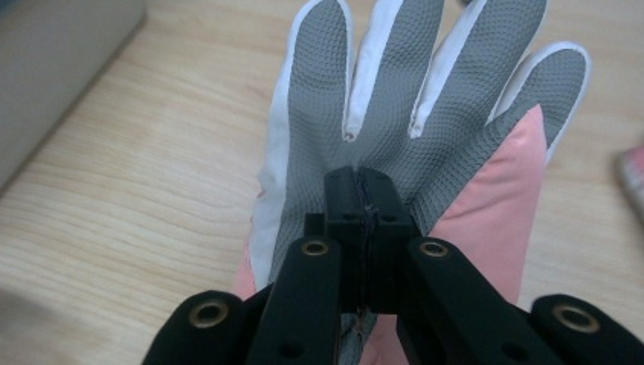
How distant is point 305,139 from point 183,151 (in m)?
0.14

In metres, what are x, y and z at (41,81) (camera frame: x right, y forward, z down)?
(-0.184, 0.216, -0.066)

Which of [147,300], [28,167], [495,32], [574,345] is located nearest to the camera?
[574,345]

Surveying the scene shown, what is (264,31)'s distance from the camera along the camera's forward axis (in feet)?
0.93

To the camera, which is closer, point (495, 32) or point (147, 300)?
point (495, 32)

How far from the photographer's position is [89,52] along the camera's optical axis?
24.4 cm

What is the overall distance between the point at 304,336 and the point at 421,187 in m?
0.09

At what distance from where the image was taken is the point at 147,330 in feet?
0.58

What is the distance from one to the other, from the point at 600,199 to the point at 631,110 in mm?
86

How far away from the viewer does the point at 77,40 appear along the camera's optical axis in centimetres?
23.1

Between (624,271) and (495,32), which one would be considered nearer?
(495,32)

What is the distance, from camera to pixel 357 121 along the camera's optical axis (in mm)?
124

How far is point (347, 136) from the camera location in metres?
0.13

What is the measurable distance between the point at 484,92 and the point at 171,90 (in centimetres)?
22.5

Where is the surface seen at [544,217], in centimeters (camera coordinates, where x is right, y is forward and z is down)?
(13.6, 20.2, 2.2)

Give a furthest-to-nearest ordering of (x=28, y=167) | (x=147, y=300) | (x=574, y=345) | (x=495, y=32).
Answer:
(x=28, y=167), (x=147, y=300), (x=495, y=32), (x=574, y=345)

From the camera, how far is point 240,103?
0.25 metres

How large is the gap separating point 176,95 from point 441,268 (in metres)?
0.24

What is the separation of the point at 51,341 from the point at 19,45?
0.17 meters

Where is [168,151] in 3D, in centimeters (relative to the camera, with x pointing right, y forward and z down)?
(-10.6, 22.7, -2.1)

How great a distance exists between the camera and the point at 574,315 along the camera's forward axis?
0.187ft

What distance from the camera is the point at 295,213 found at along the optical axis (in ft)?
0.40

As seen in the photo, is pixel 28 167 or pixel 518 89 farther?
pixel 28 167
